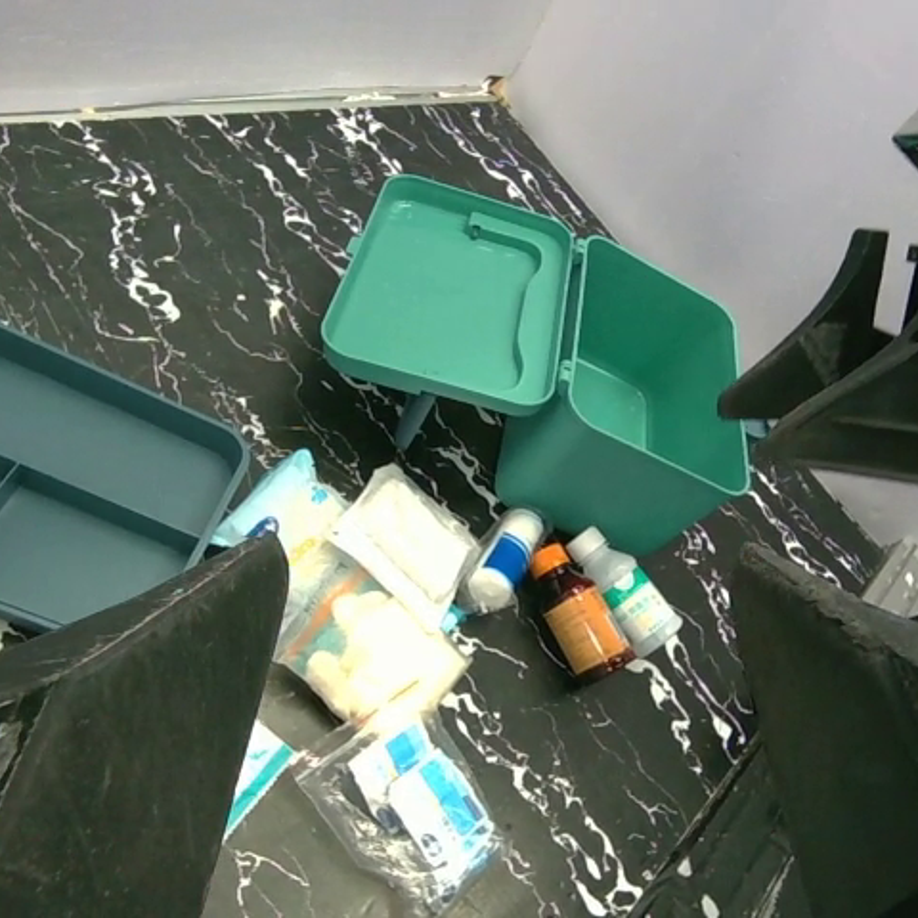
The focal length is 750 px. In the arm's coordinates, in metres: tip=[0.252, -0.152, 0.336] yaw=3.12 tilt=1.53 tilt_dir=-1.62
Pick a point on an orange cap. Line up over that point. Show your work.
Orange cap: pixel (549, 555)
Where the gripper would land: (193, 839)
Gap right in the image ≈ 0.190 m
Gap up in the image ≈ 0.200 m
Image right, in the arm's axes = (cos(yaw), sin(yaw)) = (cos(3.12), sin(3.12)) = (-1.000, 0.022)
Image up, in the arm's axes = (-sin(yaw), cos(yaw)) = (-0.022, -1.000)
Move = gap right × image right + gap up × image up = 0.190 × (-1.000, 0.022) + 0.200 × (-0.022, -1.000) = (-0.194, -0.196) m
New position = tip + move = (0.252, -0.152) + (-0.194, -0.196) = (0.058, -0.348) m
Length of the move = √((-0.194)² + (-0.196)²) = 0.276 m
Lined up already (within 0.02 m)? 0.276 ≥ 0.02, so no
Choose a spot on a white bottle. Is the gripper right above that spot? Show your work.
White bottle: pixel (647, 620)
Where the gripper would land: (193, 839)
Gap right in the image ≈ 0.267 m
Gap up in the image ≈ 0.165 m
Image right, in the arm's axes = (cos(yaw), sin(yaw)) = (cos(3.12), sin(3.12)) = (-1.000, 0.022)
Image up, in the arm's axes = (-sin(yaw), cos(yaw)) = (-0.022, -1.000)
Move = gap right × image right + gap up × image up = 0.267 × (-1.000, 0.022) + 0.165 × (-0.022, -1.000) = (-0.271, -0.159) m
New position = tip + move = (0.252, -0.152) + (-0.271, -0.159) = (-0.019, -0.311) m
Length of the move = √((-0.271)² + (-0.159)²) = 0.314 m
Lined up (within 0.02 m)? 0.314 ≥ 0.02, so no
